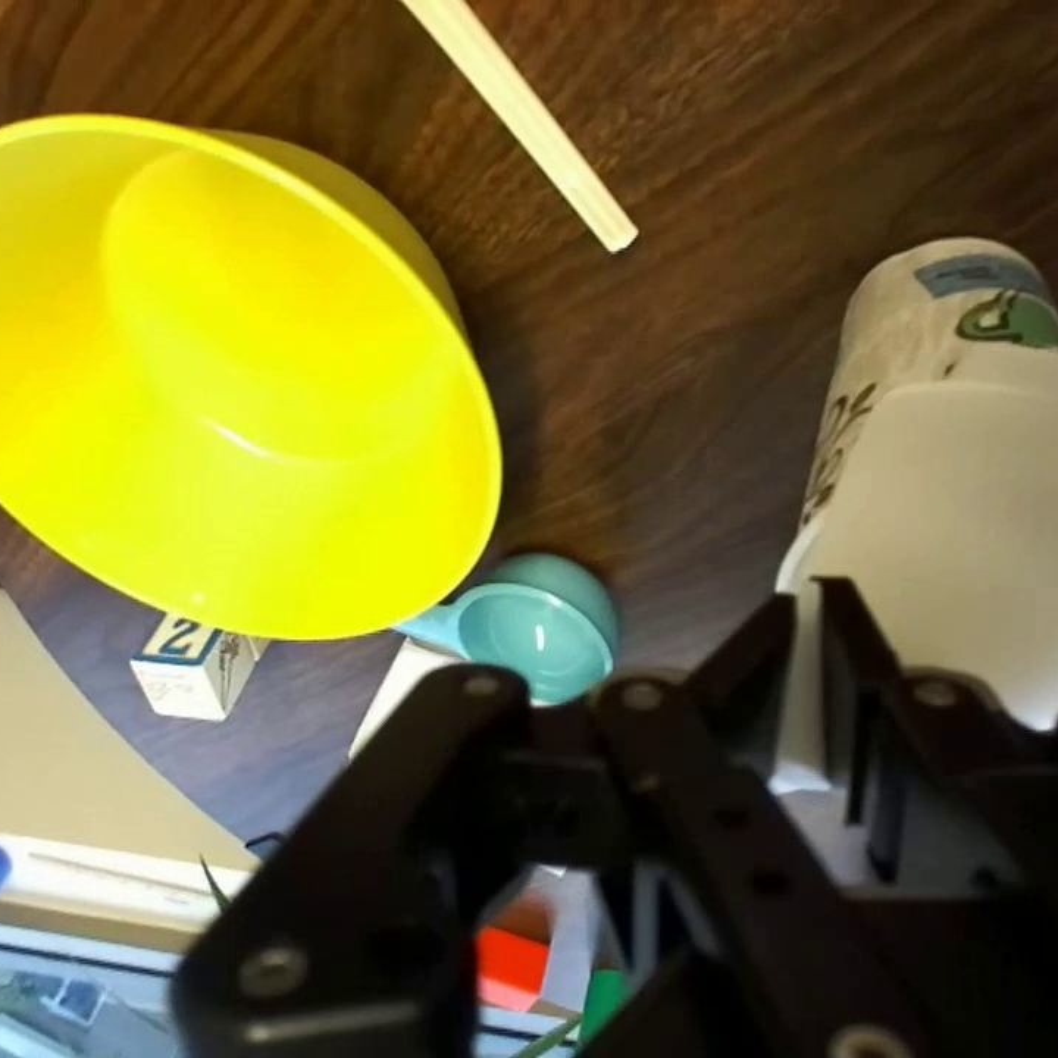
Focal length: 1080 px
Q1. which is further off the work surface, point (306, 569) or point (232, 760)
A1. point (306, 569)

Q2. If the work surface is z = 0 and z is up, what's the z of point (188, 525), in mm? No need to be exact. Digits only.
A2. 39

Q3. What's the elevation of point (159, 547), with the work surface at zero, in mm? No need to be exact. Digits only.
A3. 51

